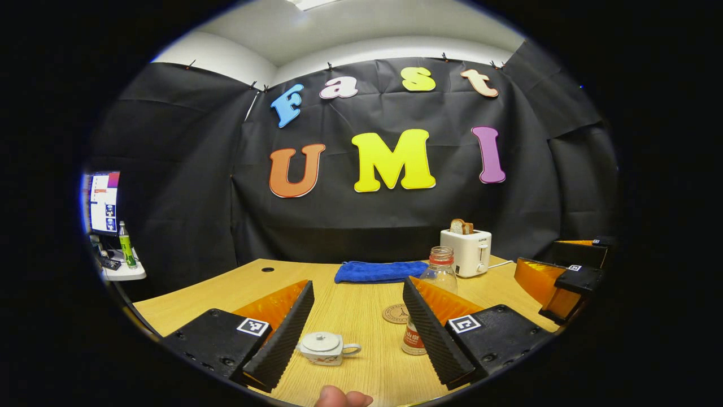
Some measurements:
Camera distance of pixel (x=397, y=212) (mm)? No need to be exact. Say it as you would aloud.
six hundred ninety-seven millimetres
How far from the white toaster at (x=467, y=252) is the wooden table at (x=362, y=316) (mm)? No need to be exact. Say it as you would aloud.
three hundred fifty-three millimetres
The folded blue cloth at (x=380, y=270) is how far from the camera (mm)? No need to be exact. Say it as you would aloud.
five hundred seventy-five millimetres
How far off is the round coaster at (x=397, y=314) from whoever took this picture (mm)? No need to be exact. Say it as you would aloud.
three hundred twenty-two millimetres
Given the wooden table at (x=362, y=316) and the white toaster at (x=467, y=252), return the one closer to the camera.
the wooden table
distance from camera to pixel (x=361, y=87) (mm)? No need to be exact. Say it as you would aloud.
seven hundred eighty-seven millimetres
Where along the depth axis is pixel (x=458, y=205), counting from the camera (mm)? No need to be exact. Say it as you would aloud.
six hundred fifty-five millimetres
